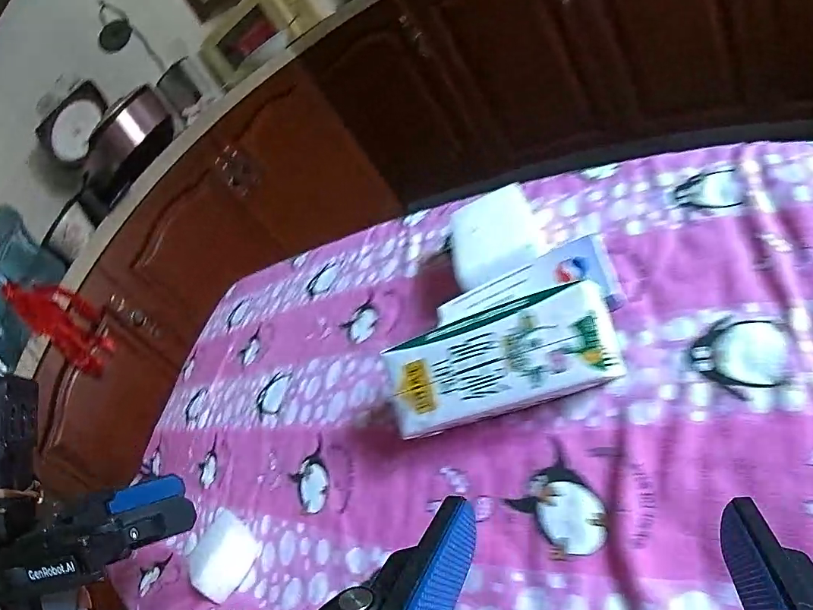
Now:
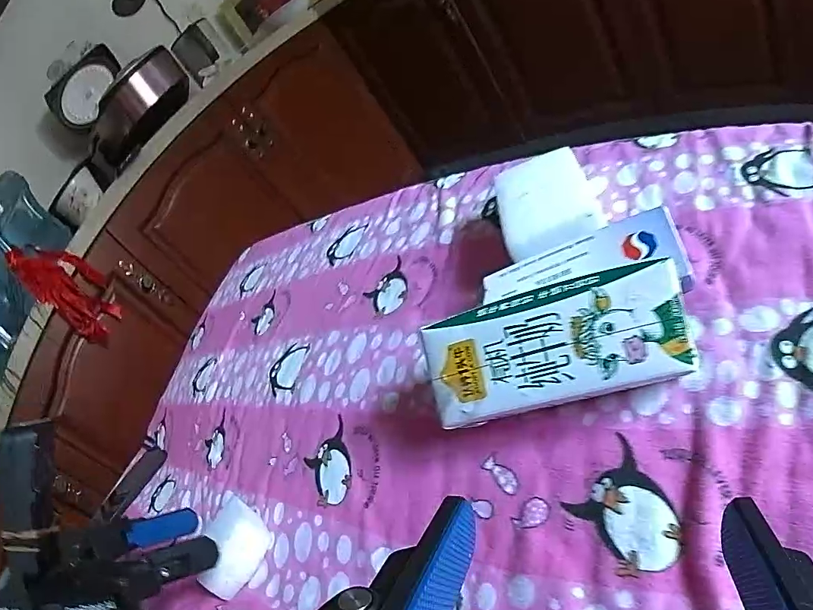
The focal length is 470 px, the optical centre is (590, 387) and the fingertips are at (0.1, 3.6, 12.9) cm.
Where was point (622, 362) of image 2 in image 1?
[547, 372]
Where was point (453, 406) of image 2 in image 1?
[410, 419]
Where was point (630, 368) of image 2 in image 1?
[555, 377]
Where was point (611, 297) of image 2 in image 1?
[538, 316]
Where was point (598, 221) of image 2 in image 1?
[538, 250]
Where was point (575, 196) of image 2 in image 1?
[520, 229]
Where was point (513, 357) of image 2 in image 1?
[457, 373]
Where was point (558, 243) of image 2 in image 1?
[504, 271]
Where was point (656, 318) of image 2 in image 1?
[575, 332]
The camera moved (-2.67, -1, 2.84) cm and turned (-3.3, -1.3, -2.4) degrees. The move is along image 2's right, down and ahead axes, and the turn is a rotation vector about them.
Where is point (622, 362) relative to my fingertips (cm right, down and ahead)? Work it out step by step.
In image 1: (547, 372)
Lens distortion: small
Without the rotation = (547, 372) rotated by (3.3, 1.3, 2.4) degrees = (559, 343)
Disparity in x = 559 - 622 = -63 px
Pixels from centre = 559 - 590 = -31 px
Depth = (focal length * move right - pixels from centre * move ahead) / disparity = (470 * (-2.67) - (-31) * 2.84) / (-63) = (-1254.9 - (-88.04)) / (-63) = -1166.86 / (-63) = 18.5 cm
Right of the camera = (x - centre x) * depth / focal length = (622 - 590) * 18.5 / 470 = 1.3 cm
Down from the camera = (y - centre y) * depth / focal length = (362 - 387) * 18.5 / 470 = -1.0 cm
From the fingertips = (right, down, depth) - fingertips = (1.3, -1.0, 18.5) - (0.1, 3.6, 12.9) = (1.2, -4.6, 5.6) cm
Would the fingertips close on that exact spot? no
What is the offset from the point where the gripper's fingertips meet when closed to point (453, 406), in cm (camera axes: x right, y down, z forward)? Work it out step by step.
In image 1: (410, 419)
Lens distortion: too large to triangulate
Depth ≈ 20.5 cm
Right of the camera = (x - centre x) * depth / focal length = (453 - 590) * 20.5 / 470 = -6.0 cm
Down from the camera = (y - centre y) * depth / focal length = (406 - 387) * 20.5 / 470 = 0.8 cm
From the fingertips = (right, down, depth) - fingertips = (-6.0, 0.8, 20.5) - (0.1, 3.6, 12.9) = (-6.1, -2.8, 7.6) cm
Would the fingertips close on that exact spot? no
